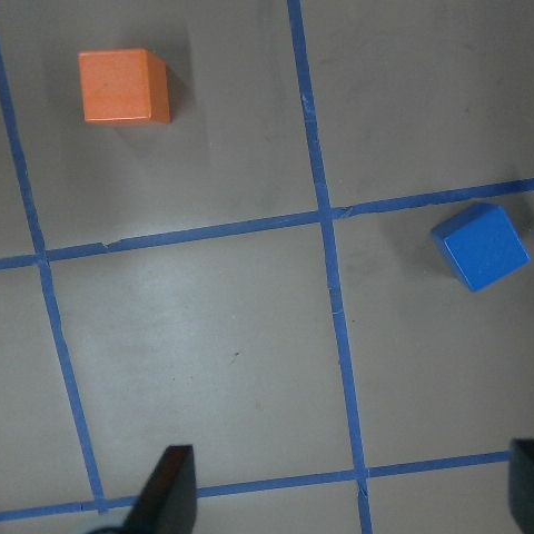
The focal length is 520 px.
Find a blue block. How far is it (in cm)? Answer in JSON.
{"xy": [480, 244], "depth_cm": 38.2}
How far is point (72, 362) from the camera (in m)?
0.457
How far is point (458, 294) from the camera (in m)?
0.440
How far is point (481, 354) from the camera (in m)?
0.450
